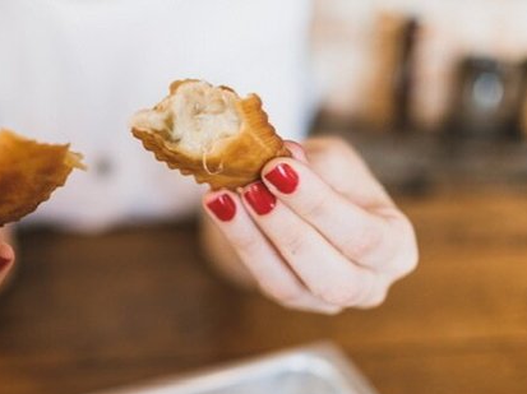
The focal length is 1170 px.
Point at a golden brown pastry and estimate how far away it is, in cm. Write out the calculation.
Location: (209, 134)
Edge pixels: (134, 115), (290, 154)
Size in the image = √((290 − 134)² + (154 − 115)²) = 161 px
Real size ≈ 6.3 cm
Depth = focal length × real size / size in the image = 1170 × 6.3 / 161 = 45.8 cm
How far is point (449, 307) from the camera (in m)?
0.633
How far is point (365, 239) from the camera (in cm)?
48.8
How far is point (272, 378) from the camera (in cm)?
55.8
